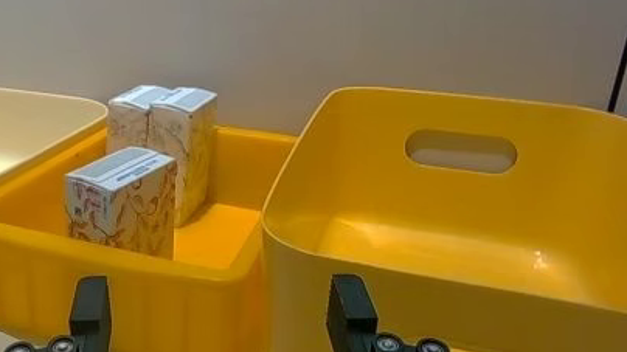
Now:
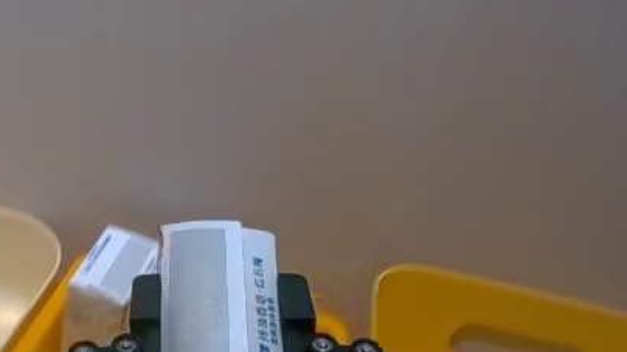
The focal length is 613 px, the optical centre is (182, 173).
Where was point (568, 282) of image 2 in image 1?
[483, 83]
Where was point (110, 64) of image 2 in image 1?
out of view
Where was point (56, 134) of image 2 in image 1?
[104, 27]
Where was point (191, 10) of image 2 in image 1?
out of view
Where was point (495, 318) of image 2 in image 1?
[434, 123]
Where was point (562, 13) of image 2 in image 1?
out of view
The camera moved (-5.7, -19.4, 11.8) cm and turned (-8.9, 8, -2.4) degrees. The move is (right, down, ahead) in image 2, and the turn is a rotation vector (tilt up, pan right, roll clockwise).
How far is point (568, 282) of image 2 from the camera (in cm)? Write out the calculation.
Same point in image 1: (483, 83)
Lens distortion: small
With the camera's turn undone = (483, 83) rotated by (8.9, -8, 2.4) degrees = (396, 2)
Disparity in y = 2 - 282 = -280 px
Pixels from centre = 2 - 173 = -171 px
Depth = (focal length * move down - pixels from centre * move ahead) / disparity = (613 * (-19.4) - (-171) * 11.8) / (-280) = (-11892.2 - (-2017.8)) / (-280) = -9874.4 / (-280) = 35.3 cm
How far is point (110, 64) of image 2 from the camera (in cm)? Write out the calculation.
Same point in image 1: out of view, so can't triangulate
Depth: about 36.0 cm
